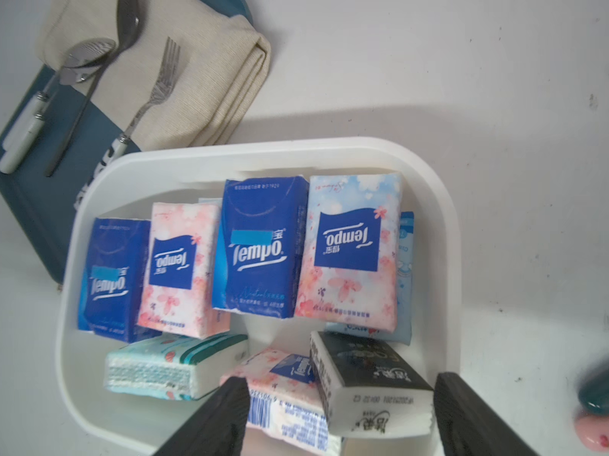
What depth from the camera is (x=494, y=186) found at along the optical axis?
6.51 inches

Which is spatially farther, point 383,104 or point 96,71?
point 96,71

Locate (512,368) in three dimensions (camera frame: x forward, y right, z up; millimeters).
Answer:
(148, 129, -81)

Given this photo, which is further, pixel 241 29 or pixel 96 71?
pixel 96 71

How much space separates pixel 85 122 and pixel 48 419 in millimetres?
278

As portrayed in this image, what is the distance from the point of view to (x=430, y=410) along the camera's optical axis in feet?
0.337

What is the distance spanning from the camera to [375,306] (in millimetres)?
120

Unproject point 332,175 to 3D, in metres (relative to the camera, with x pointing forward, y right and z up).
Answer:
(0.147, 0.017, 0.028)

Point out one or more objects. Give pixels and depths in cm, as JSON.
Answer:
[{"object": "box", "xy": [257, 149], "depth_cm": 14.7}, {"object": "pink packet", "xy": [277, 379], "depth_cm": 14.3}, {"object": "black packet", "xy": [367, 371], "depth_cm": 11.1}]

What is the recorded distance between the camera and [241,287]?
147 mm

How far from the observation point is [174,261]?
0.542ft

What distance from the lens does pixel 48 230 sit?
286 mm

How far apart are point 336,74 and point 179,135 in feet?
0.453

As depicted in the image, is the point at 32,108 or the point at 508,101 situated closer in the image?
the point at 508,101

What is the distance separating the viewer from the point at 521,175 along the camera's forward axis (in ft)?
0.529

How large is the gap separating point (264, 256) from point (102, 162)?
22.4 centimetres

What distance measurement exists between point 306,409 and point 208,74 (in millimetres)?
234

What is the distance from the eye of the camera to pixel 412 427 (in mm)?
102
